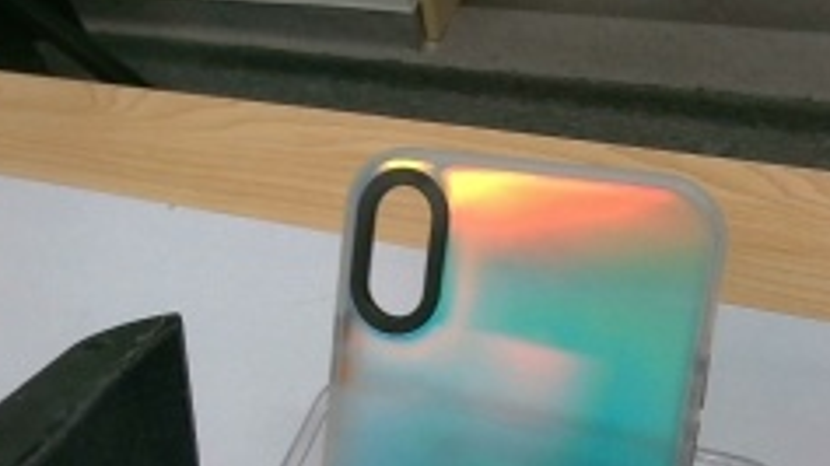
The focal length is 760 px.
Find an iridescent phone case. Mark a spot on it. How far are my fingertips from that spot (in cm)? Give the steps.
Where the fingertips would meet: pixel (524, 340), depth ≈ 11.2 cm
Iridescent phone case: pixel (520, 390), depth ≈ 14.4 cm
Ahead = object depth - fingertip depth = 14.4 - 11.2 = 3.2 cm
Right of the fingertips ≈ 0.2 cm
Down from the fingertips ≈ 1.1 cm
Straight-line distance = √(ahead² + right² + down²) = √(3.2² + 0.2² + 1.1²) = 3.4 cm
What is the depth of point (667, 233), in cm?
13.4
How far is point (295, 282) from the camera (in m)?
0.288
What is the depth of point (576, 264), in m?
0.139
